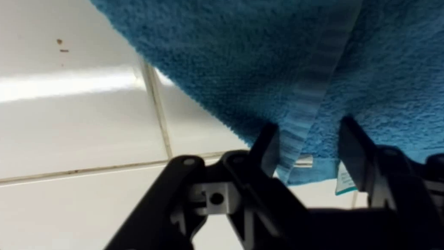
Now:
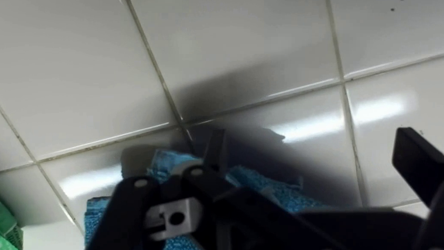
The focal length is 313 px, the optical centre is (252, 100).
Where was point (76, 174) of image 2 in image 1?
out of view
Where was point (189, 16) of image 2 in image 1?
out of view
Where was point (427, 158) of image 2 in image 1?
on the gripper
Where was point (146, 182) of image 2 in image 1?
on the gripper
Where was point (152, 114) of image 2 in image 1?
out of view
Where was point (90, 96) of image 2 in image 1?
out of view
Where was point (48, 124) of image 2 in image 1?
out of view
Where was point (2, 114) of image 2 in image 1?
out of view
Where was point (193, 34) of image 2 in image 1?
out of view
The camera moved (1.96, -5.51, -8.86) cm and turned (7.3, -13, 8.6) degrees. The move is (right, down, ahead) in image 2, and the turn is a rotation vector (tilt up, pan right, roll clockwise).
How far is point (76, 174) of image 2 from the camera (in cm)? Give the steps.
In image 1: out of view, so can't triangulate
Depth ≈ 23.3 cm
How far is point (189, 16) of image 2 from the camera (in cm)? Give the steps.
In image 1: out of view, so can't triangulate
Depth ≈ 18.5 cm
